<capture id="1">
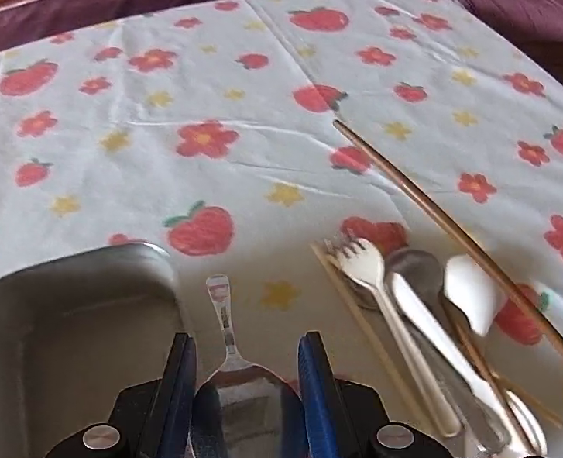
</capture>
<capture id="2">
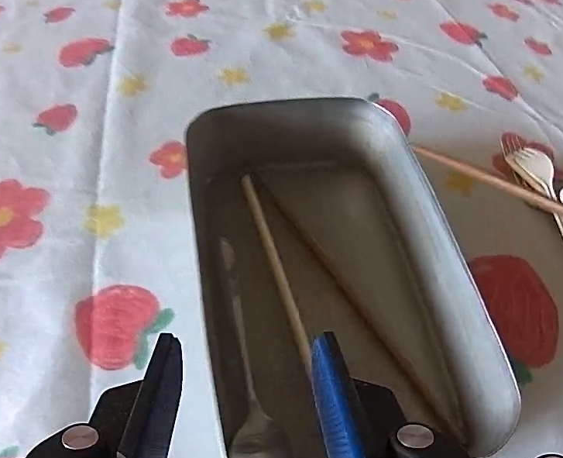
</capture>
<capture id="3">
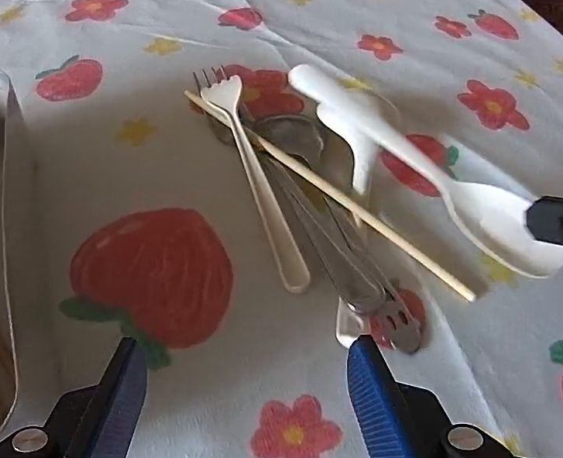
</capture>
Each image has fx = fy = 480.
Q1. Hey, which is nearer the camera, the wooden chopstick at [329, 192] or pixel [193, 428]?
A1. Of the wooden chopstick at [329, 192] and pixel [193, 428], nearest the camera position is pixel [193, 428].

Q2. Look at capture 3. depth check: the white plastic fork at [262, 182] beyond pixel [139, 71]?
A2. No

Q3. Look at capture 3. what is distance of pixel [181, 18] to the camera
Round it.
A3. The distance from the camera to pixel [181, 18] is 0.35 metres.

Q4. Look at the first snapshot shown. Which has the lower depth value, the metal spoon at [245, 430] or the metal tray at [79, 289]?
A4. For the metal spoon at [245, 430] versus the metal tray at [79, 289], closer to the camera is the metal spoon.

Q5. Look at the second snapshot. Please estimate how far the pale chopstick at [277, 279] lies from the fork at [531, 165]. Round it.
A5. The straight-line distance between the pale chopstick at [277, 279] and the fork at [531, 165] is 0.20 metres.

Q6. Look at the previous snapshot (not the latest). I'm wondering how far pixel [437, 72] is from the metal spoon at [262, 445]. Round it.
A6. The direct distance between the metal spoon at [262, 445] and pixel [437, 72] works out to 0.34 metres.

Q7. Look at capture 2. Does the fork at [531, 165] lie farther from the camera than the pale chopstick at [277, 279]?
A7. Yes

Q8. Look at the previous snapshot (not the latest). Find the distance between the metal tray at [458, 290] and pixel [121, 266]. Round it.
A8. The distance separating the metal tray at [458, 290] and pixel [121, 266] is roughly 0.18 metres.

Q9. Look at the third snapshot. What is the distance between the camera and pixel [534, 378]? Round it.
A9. Relative to the camera, pixel [534, 378] sits at a depth of 0.20 metres.

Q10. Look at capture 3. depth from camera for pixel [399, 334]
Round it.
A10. The image puts pixel [399, 334] at a depth of 0.21 metres.

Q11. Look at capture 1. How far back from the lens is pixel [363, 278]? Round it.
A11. The z-distance from the camera to pixel [363, 278] is 0.29 metres.

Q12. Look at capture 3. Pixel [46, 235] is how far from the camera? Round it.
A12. From the lens, pixel [46, 235] is about 0.22 metres away.

